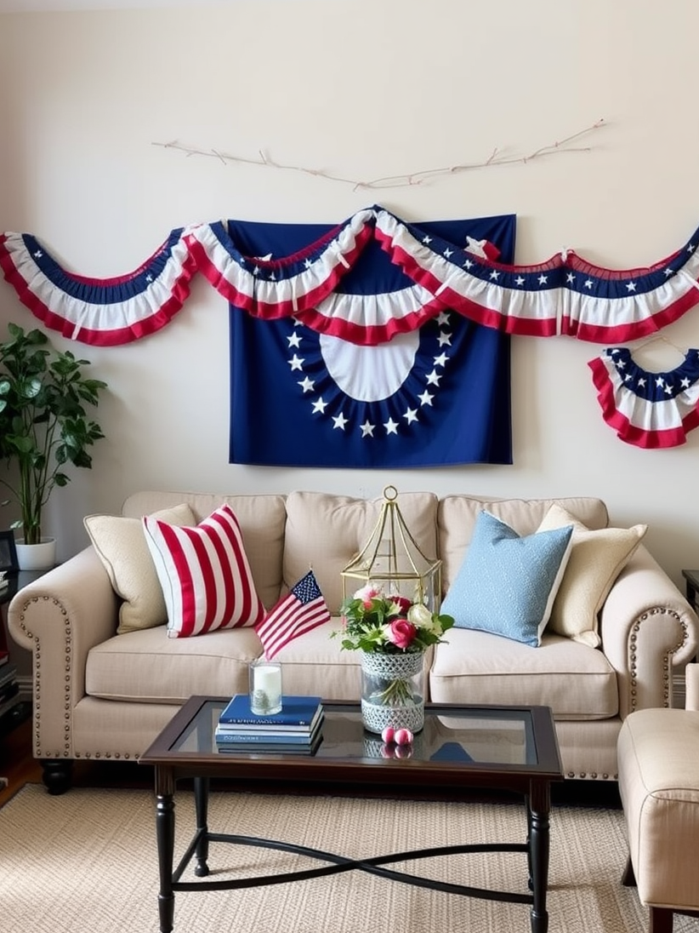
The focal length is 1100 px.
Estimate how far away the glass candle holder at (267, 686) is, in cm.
269.3
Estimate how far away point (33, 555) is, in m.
4.152
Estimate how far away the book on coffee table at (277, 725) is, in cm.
265.6
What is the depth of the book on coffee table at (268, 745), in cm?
262.5
